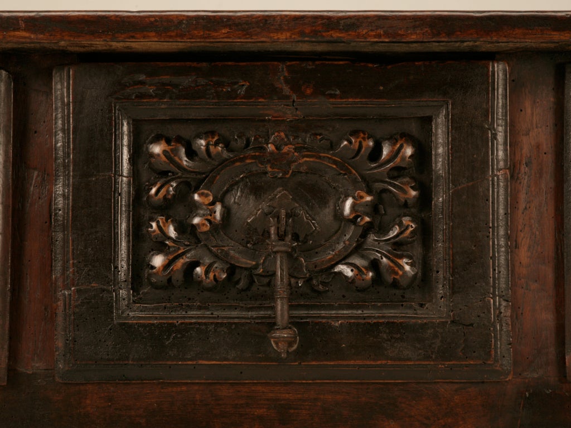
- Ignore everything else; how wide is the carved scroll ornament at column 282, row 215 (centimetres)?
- 22.5 centimetres
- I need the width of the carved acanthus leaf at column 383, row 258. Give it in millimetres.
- 68 millimetres
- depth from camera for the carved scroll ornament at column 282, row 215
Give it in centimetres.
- 87.1 centimetres
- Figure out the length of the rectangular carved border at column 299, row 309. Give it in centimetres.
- 27.9 centimetres
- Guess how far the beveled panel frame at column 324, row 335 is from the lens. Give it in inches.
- 34.3 inches
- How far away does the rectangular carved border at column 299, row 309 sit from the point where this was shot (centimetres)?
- 88.0 centimetres
